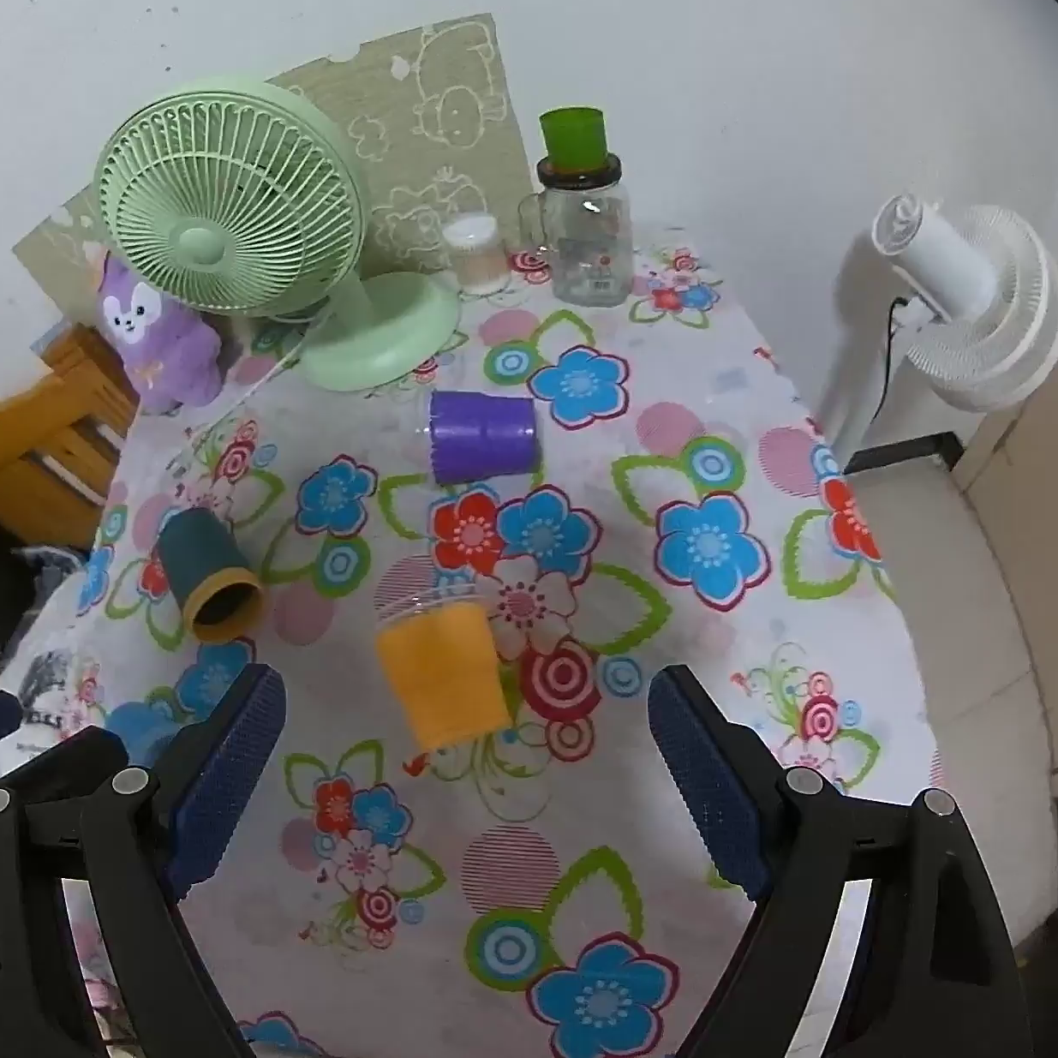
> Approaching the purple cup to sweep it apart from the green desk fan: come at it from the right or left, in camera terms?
left
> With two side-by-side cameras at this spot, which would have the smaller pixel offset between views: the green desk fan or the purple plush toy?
the purple plush toy
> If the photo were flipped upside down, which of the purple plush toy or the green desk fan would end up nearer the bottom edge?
the green desk fan
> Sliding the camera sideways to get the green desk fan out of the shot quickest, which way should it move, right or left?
right
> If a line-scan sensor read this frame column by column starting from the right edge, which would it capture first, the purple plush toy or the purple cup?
the purple cup
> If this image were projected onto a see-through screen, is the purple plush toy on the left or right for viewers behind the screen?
right
